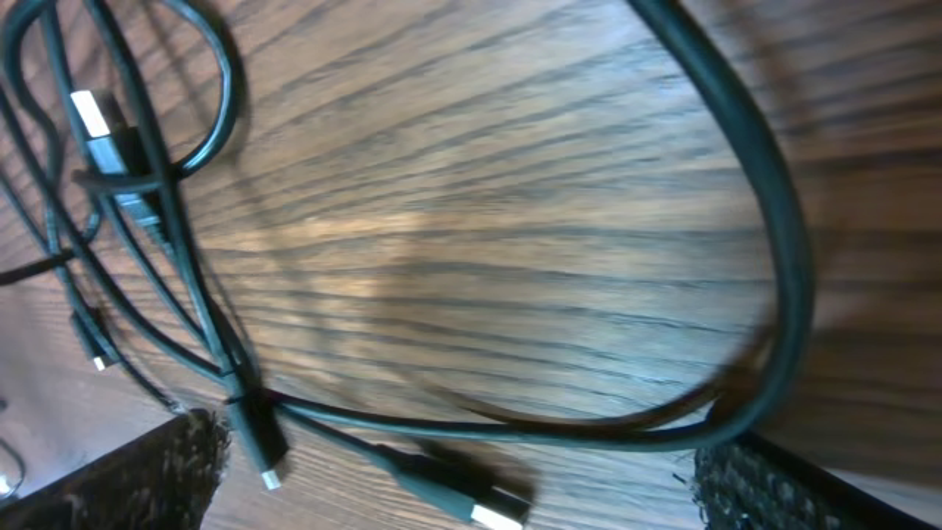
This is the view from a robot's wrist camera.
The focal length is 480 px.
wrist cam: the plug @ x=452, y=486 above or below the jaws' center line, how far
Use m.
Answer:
down by 0.043
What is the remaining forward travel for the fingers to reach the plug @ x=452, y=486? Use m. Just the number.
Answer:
0.025
